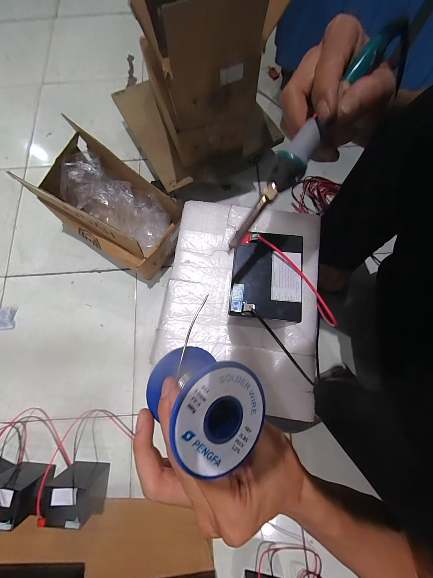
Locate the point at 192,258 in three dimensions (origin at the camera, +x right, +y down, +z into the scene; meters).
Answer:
(-0.035, -0.045, 0.328)

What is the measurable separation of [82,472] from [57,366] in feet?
0.848

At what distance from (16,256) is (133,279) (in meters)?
0.375

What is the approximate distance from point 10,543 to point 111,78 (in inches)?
56.08

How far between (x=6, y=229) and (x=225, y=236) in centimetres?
77.0

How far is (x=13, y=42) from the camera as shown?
2.736 ft

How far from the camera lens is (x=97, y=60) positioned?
2.674ft

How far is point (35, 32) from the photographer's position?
852 mm

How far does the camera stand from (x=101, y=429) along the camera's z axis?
0.560 m

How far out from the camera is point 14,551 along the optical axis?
19.69 inches

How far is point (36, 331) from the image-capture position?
60.8 centimetres

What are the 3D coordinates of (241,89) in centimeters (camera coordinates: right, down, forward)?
(5.4, -44.2, 48.5)

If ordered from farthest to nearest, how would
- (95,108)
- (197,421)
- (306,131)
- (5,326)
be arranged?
(95,108) → (5,326) → (306,131) → (197,421)

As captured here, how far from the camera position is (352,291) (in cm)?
62.6

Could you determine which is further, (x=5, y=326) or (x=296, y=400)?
(x=5, y=326)

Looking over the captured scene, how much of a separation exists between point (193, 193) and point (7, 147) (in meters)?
0.691

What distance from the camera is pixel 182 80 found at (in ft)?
1.389

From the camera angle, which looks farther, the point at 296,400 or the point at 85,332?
the point at 85,332

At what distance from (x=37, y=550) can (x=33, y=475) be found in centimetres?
14.8

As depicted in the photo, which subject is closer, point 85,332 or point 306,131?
point 306,131

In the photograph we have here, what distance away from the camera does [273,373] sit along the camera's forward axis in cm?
28.4

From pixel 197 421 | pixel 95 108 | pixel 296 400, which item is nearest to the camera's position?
pixel 197 421

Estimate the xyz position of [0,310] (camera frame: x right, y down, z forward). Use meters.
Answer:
(-0.614, 0.062, 0.621)
